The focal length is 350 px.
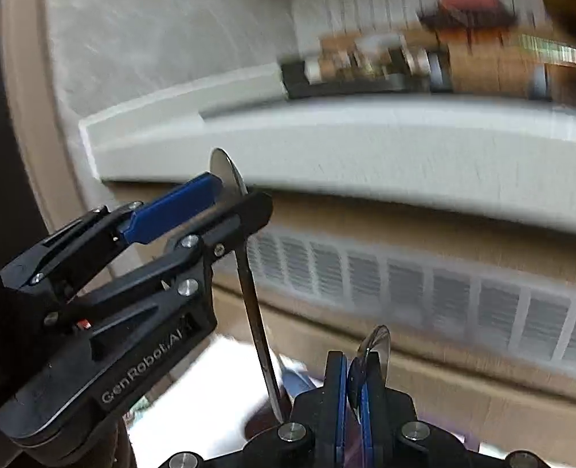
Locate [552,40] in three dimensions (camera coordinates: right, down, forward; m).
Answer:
(0.471, -0.391, 0.455)

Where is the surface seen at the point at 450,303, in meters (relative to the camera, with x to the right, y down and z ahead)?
(0.120, 0.051, 0.238)

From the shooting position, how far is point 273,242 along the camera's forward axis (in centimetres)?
34.3

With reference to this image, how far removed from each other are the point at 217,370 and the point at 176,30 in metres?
0.62

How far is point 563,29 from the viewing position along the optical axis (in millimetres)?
280

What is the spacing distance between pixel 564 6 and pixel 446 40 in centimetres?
39.5

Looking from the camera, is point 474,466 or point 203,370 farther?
point 203,370

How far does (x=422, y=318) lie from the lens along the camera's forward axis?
0.26m

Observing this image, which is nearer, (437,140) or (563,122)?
(563,122)

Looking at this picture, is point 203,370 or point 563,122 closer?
point 563,122

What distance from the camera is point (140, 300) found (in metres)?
0.12

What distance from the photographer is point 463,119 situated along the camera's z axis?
6.18 inches

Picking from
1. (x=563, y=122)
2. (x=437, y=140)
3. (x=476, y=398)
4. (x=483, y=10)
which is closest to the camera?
(x=563, y=122)

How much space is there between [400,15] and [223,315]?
69.7 cm

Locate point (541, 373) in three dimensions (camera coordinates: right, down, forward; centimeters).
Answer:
(19.1, 10.6, 20.3)

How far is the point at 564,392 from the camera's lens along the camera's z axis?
194mm

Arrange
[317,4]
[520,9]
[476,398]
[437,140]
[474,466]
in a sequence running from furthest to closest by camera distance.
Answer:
[317,4] > [520,9] > [476,398] > [437,140] > [474,466]

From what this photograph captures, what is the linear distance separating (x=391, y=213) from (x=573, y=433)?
26.1 cm

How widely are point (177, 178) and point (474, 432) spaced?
40.5 cm

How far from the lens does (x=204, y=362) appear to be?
0.49 m

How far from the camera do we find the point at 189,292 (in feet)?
0.37

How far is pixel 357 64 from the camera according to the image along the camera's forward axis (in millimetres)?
490

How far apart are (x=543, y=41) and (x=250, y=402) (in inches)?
31.17
